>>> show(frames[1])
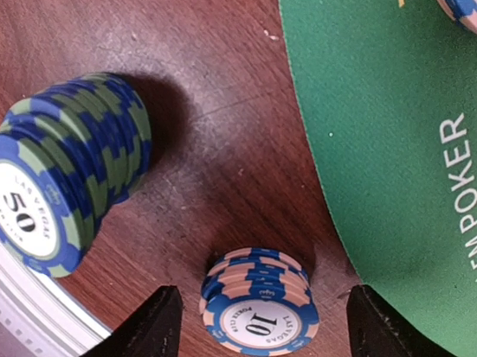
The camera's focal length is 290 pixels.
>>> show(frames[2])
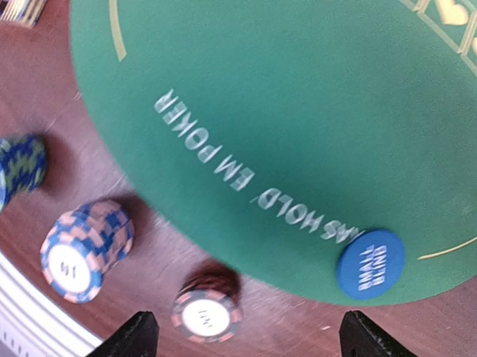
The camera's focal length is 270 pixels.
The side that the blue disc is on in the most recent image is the right.
